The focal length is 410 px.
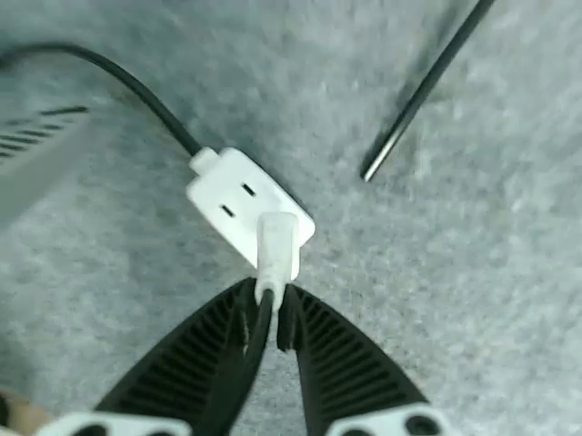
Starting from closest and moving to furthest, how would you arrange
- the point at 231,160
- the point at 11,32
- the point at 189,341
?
the point at 189,341 → the point at 231,160 → the point at 11,32

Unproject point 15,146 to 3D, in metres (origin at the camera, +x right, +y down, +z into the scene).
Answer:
(-0.073, -0.018, 0.106)

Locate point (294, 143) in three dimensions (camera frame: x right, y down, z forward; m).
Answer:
(-0.003, -0.032, 0.176)

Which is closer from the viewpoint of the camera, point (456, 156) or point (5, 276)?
point (456, 156)

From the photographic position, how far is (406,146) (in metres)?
0.17

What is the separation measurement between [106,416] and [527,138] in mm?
171

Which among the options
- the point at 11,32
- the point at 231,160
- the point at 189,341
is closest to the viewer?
the point at 189,341

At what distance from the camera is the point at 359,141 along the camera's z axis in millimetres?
174

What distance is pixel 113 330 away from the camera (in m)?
0.20

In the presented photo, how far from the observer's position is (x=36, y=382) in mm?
202

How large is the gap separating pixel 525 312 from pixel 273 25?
0.526 feet

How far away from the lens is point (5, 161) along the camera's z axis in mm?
101

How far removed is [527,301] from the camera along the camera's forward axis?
171mm

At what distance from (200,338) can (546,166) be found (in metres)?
0.15

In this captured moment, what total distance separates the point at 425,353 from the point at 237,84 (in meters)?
0.14

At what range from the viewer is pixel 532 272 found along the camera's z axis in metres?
0.17

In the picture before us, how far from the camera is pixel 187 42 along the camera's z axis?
7.02 inches

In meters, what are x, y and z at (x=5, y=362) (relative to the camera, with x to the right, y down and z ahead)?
(-0.148, 0.072, 0.204)

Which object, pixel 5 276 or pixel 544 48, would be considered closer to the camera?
pixel 544 48

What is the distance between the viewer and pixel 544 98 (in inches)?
6.52

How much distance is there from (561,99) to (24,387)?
27.9 cm

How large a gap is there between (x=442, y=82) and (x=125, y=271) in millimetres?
163
